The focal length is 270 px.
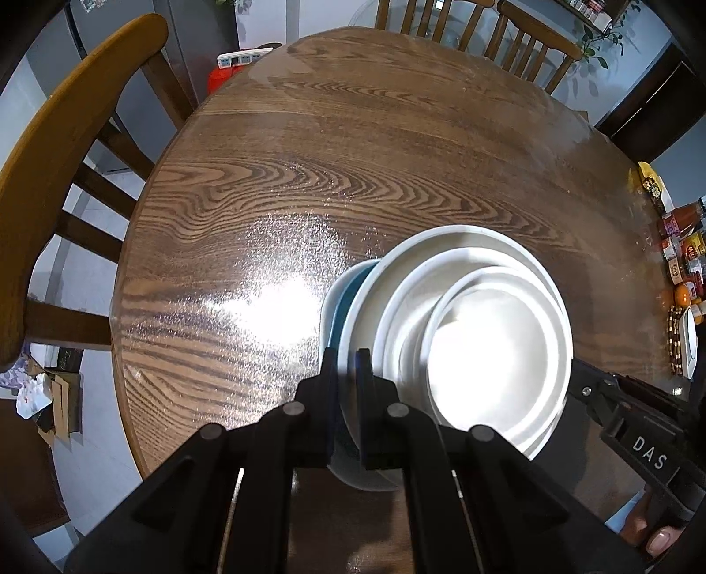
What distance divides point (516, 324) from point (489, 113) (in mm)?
304

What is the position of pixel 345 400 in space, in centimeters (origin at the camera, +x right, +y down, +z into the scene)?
(-0.3, 4.4, 10.0)

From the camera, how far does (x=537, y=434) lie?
93 mm

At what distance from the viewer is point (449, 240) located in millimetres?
125

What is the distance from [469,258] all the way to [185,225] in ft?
0.658

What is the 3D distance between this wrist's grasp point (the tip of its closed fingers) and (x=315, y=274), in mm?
73

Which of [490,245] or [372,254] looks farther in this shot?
[372,254]

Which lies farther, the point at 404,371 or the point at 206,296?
the point at 206,296

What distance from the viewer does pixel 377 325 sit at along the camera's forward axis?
0.369ft

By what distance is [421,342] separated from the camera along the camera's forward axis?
0.101 meters

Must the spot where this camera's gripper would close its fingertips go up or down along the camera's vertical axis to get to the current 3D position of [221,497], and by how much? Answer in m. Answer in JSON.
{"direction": "down", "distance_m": 0.021}

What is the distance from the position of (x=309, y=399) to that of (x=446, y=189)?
0.208m

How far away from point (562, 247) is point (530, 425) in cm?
21.5

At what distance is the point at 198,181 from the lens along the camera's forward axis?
192mm

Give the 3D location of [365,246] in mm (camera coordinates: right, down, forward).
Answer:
(8, -30, 193)

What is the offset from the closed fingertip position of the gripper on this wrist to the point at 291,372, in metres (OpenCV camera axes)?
(-0.040, 0.018, 0.032)

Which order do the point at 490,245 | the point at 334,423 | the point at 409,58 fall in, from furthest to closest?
the point at 409,58 > the point at 490,245 > the point at 334,423

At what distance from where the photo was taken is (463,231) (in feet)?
0.409

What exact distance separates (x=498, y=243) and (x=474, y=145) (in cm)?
18.5

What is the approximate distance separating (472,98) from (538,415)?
0.373 m

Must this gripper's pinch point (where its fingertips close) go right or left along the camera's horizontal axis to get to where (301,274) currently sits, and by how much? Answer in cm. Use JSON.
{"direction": "left", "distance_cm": 3.6}

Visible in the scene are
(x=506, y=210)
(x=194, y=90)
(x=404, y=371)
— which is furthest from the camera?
(x=194, y=90)

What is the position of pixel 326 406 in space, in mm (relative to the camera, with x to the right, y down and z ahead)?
(-9, 37, 79)

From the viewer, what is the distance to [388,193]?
208mm

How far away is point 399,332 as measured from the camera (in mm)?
112

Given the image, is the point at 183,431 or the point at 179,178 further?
the point at 179,178

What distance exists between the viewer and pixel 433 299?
11.7 cm
